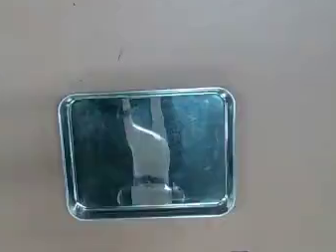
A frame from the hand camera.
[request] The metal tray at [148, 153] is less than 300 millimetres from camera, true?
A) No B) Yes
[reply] A)
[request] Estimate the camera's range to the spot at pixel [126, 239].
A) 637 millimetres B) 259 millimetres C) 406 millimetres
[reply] A)
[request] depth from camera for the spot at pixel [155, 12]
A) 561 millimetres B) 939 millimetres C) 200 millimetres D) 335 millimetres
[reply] A)
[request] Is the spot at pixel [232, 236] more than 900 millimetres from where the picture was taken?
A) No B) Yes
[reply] A)
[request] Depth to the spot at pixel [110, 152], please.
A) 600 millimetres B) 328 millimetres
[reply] A)
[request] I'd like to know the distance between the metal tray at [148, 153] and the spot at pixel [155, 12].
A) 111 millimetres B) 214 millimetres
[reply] B)
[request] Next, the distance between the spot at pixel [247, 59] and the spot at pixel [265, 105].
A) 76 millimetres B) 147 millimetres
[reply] A)
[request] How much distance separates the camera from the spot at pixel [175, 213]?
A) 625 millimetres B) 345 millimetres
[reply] A)
